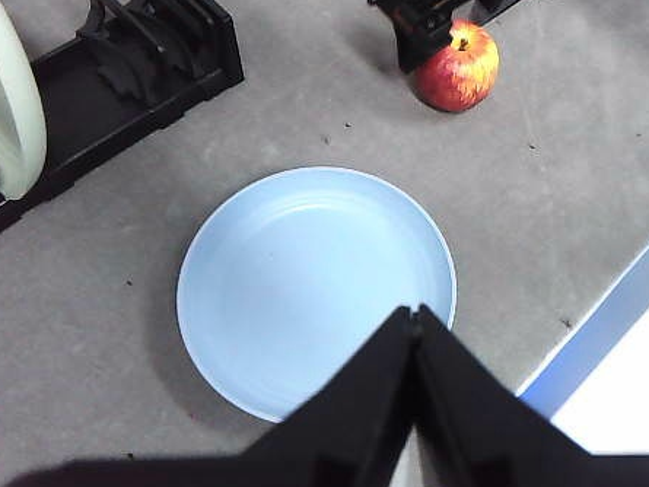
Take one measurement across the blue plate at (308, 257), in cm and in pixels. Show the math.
Real size ≈ 19.6 cm
Opposite edges: (187, 345), (424, 213)
Apparent size = √((424 − 187)² + (345 − 213)²) = 271 px
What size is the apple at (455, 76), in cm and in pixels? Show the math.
Real size ≈ 7.7 cm
Opposite edges: (433, 106), (488, 34)
Apparent size = √((488 − 433)² + (106 − 34)²) = 91 px
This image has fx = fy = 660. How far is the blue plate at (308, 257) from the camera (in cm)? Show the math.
Distance from the camera = focal length × real size / apparent size = 660 × 19.6 / 271 = 47.7 cm
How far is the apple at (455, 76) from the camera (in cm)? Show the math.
Distance from the camera = focal length × real size / apparent size = 660 × 7.7 / 91 = 55.8 cm
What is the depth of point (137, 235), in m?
0.510
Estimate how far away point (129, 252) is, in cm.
50.2
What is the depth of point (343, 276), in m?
0.505
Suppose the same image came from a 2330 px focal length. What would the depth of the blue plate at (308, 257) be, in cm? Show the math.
Distance from the camera = focal length × real size / apparent size = 2330 × 19.6 / 271 = 168.5 cm
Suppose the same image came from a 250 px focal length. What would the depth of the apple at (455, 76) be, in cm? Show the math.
Distance from the camera = focal length × real size / apparent size = 250 × 7.7 / 91 = 21.2 cm
